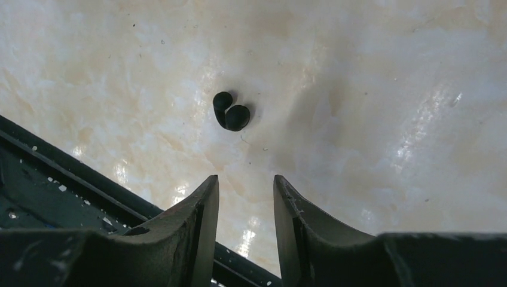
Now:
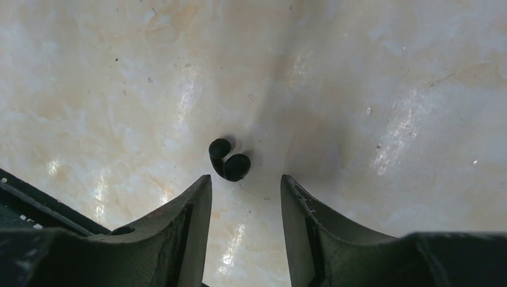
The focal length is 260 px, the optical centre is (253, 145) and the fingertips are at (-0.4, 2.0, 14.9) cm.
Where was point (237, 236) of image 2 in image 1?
[238, 188]
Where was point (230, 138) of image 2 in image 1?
[232, 91]
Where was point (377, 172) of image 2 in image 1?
[365, 118]
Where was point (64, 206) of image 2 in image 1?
[86, 167]
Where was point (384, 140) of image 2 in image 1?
[371, 86]
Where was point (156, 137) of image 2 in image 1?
[167, 96]
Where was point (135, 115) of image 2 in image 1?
[149, 75]
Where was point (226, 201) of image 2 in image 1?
[229, 153]
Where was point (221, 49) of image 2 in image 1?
[224, 9]
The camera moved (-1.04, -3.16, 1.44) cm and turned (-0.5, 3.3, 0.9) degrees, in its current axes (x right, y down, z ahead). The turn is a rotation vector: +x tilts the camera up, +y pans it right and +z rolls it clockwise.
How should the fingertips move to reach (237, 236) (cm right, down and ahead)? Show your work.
Match in image 1: (238, 188)
Lens distortion: small
Corrected for the turn = (238, 188) rotated by (0.5, -3.3, -0.9) degrees = (224, 186)
Parallax in y = 186 - 236 = -50 px
Pixels from centre = 186 - 145 = 41 px
Depth = (focal length * move down - pixels from centre * move ahead) / parallax = (260 * (-3.16) - 41 * 1.44) / (-50) = (-821.6 - 59.04) / (-50) = -880.64 / (-50) = 17.6 cm
Right of the camera = (x - centre x) * depth / focal length = (237 - 253) * 17.6 / 260 = -1.1 cm
Down from the camera = (y - centre y) * depth / focal length = (236 - 145) * 17.6 / 260 = 6.2 cm
From the fingertips = (right, down, depth) - fingertips = (-1.1, 6.2, 17.6) - (-0.4, 2.0, 14.9) = (-0.7, 4.2, 2.7) cm
Between the fingers? no
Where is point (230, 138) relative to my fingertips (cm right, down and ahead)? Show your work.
Match in image 1: (232, 91)
Lens distortion: small
Corrected for the turn = (232, 91) rotated by (0.5, -3.3, -0.9) degrees = (216, 89)
Parallax in y = 89 - 138 = -49 px
Pixels from centre = 89 - 145 = -56 px
Depth = (focal length * move down - pixels from centre * move ahead) / parallax = (260 * (-3.16) - (-56) * 1.44) / (-49) = (-821.6 - (-80.64)) / (-49) = -740.96 / (-49) = 15.1 cm
Right of the camera = (x - centre x) * depth / focal length = (230 - 253) * 15.1 / 260 = -1.3 cm
Down from the camera = (y - centre y) * depth / focal length = (138 - 145) * 15.1 / 260 = -0.4 cm
From the fingertips = (right, down, depth) - fingertips = (-1.3, -0.4, 15.1) - (-0.4, 2.0, 14.9) = (-0.9, -2.4, 0.2) cm
Between the fingers? no
